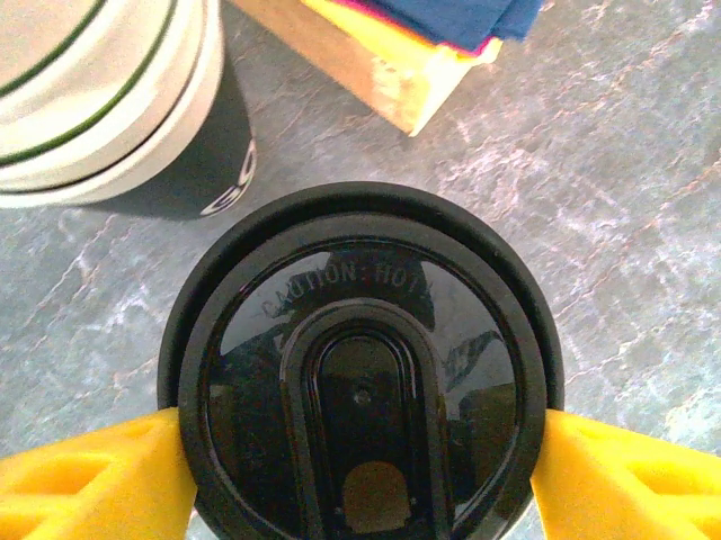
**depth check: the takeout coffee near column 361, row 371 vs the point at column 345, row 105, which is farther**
point at column 345, row 105

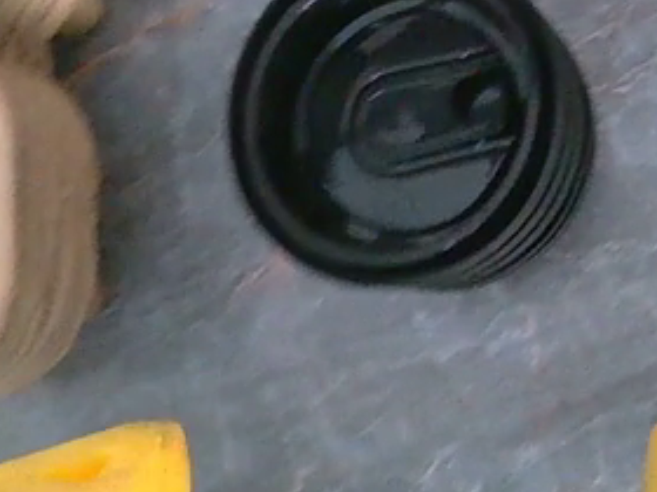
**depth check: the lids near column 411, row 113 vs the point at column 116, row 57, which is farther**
point at column 116, row 57

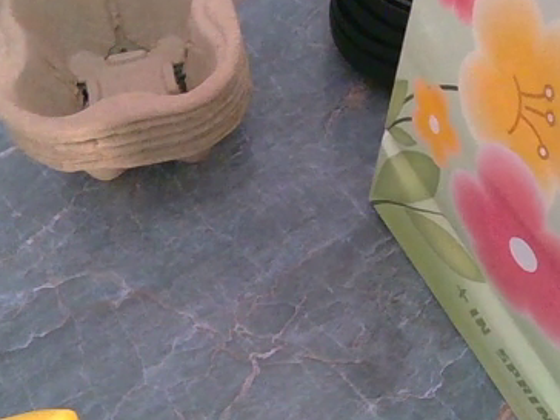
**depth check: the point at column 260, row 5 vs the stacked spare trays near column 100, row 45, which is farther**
point at column 260, row 5

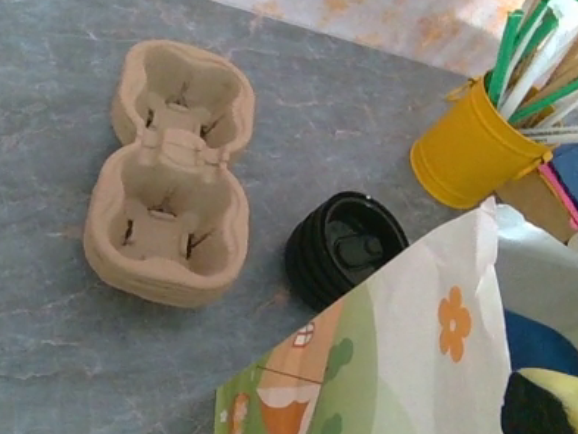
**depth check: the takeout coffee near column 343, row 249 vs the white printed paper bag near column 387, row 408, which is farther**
takeout coffee

